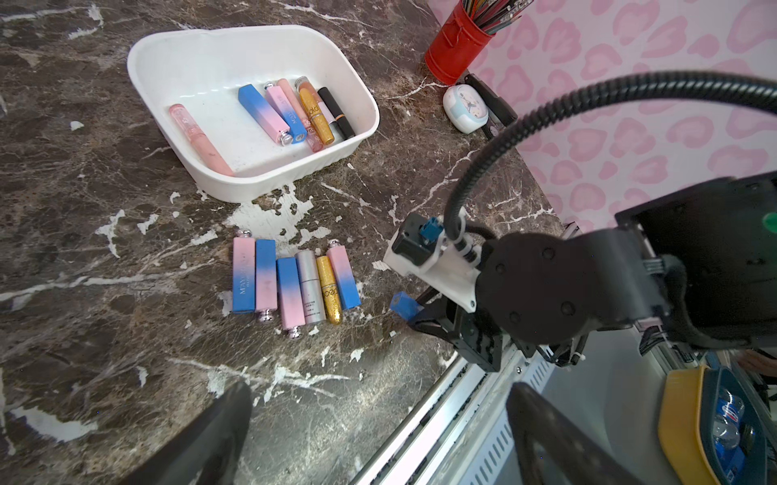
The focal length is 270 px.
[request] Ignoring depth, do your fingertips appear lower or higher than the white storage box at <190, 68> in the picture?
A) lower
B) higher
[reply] A) lower
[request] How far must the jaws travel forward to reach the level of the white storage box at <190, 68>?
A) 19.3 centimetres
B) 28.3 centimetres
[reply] B) 28.3 centimetres
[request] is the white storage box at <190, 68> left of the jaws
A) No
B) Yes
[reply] B) Yes
